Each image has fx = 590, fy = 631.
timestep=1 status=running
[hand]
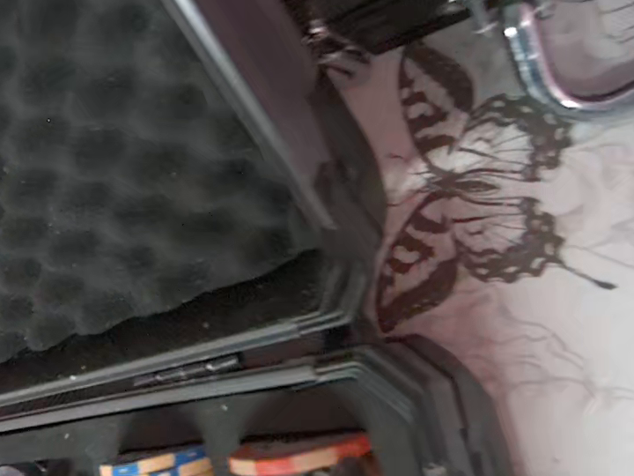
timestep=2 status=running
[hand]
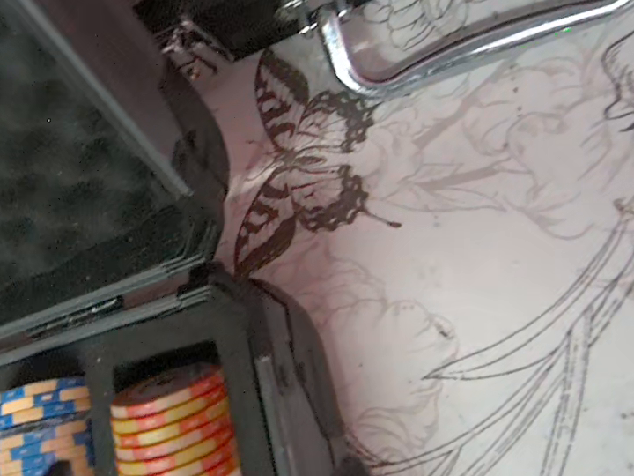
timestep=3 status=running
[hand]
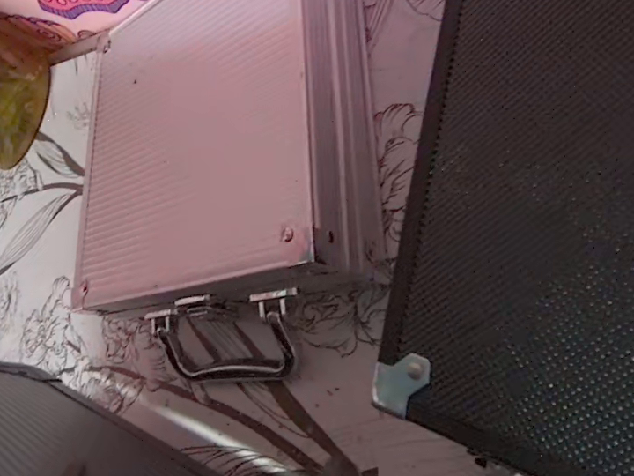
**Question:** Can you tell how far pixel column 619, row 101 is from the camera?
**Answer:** 20.8 cm

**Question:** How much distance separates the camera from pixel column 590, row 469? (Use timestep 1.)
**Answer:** 18.1 cm

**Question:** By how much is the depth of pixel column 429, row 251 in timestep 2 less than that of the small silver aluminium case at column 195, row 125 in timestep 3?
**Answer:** 12.5 cm

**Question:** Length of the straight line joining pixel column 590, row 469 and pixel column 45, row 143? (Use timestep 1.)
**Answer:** 17.4 cm

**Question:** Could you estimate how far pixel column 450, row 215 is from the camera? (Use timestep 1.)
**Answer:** 19.8 cm

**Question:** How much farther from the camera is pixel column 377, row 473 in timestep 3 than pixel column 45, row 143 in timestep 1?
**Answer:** 13.6 cm

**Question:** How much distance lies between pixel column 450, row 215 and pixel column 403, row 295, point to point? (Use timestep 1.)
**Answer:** 2.8 cm

